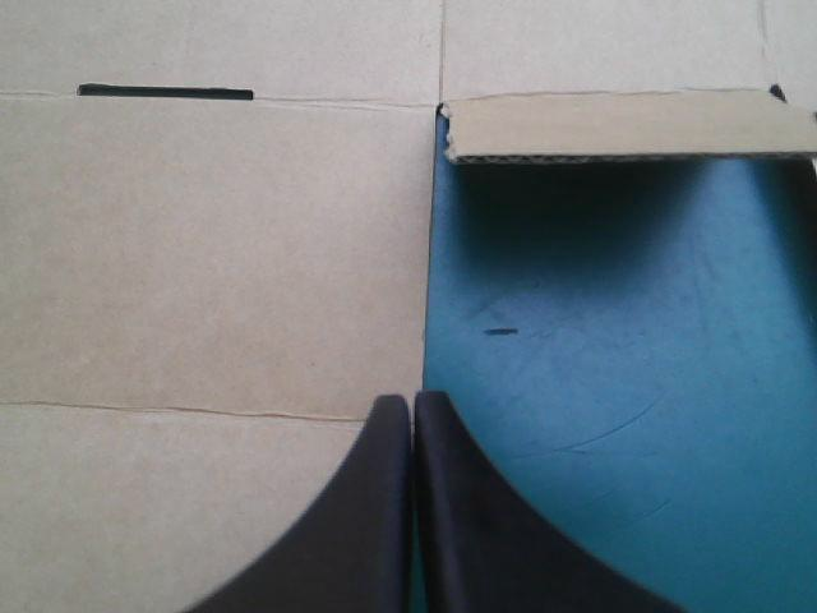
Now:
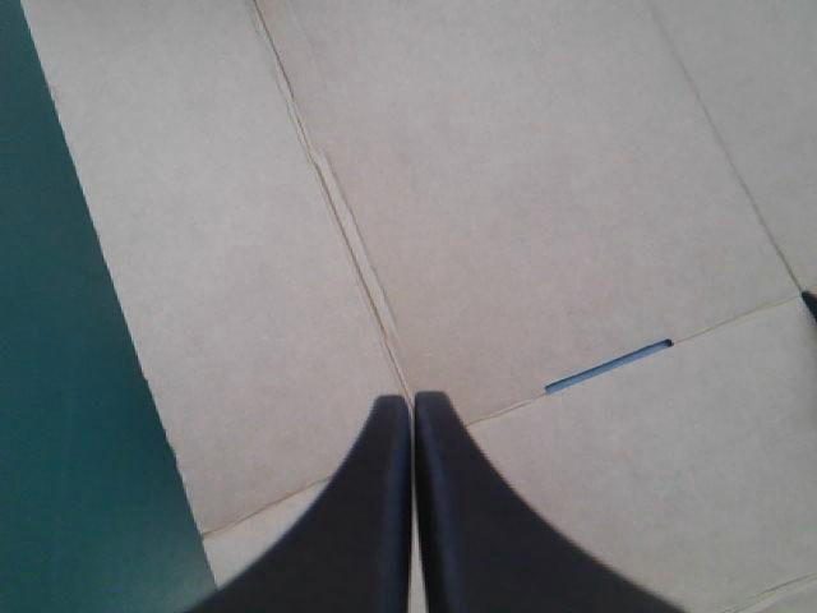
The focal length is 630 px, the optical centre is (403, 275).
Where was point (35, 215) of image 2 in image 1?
out of view
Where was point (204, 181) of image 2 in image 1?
out of view
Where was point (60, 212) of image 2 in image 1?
out of view
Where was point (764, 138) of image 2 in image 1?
out of view
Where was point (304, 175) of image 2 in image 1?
out of view
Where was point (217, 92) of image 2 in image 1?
out of view
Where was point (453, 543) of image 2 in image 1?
on the gripper
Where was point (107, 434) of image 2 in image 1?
out of view
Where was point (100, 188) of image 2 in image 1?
out of view
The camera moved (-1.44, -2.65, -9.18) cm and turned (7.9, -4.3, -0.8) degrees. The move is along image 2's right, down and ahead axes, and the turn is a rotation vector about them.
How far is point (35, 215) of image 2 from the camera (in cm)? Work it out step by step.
In image 1: out of view, so can't triangulate
Estimated depth ≈ 33.2 cm
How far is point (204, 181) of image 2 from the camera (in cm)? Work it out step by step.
In image 1: out of view, so can't triangulate
Estimated depth ≈ 32.8 cm
